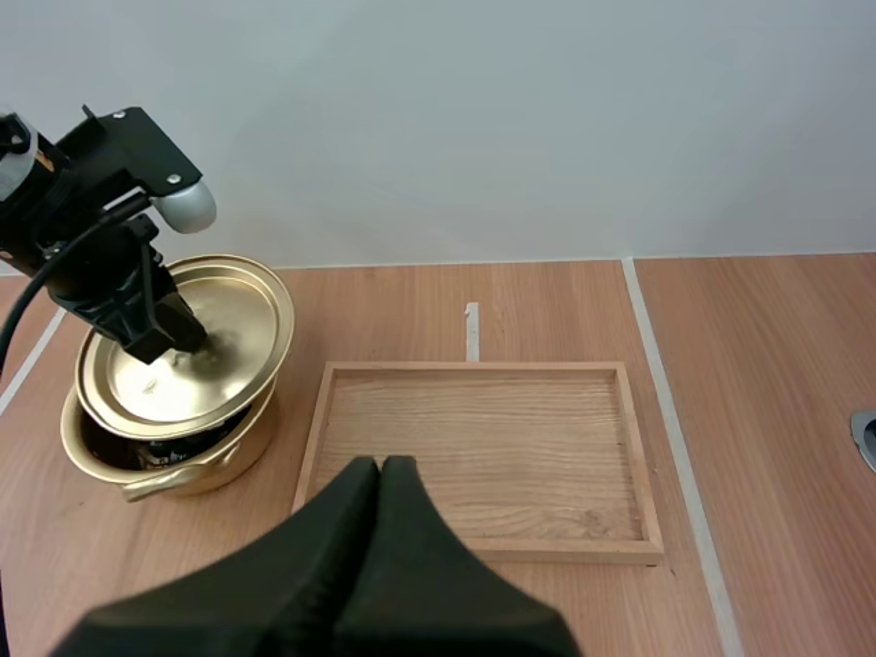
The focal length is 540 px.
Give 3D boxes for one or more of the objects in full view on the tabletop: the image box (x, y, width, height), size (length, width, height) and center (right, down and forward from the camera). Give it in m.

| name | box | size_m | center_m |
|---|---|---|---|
| wooden tray | [293, 363, 369, 201] | [0.258, 0.161, 0.024] | [0.026, 0.099, 0.419] |

